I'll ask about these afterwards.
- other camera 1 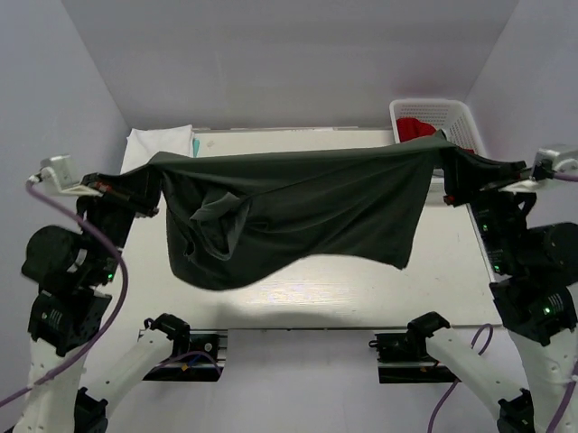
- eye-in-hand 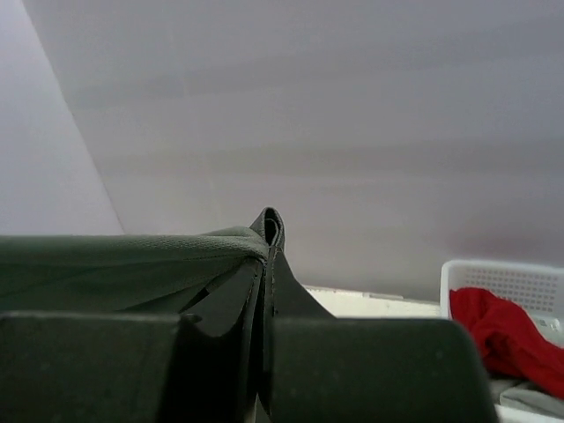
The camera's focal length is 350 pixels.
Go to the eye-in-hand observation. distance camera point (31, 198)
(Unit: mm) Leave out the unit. 847
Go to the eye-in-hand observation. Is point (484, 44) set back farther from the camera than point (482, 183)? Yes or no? no
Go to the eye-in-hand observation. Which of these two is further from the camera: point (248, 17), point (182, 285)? point (248, 17)
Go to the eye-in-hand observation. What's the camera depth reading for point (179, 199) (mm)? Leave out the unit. 959
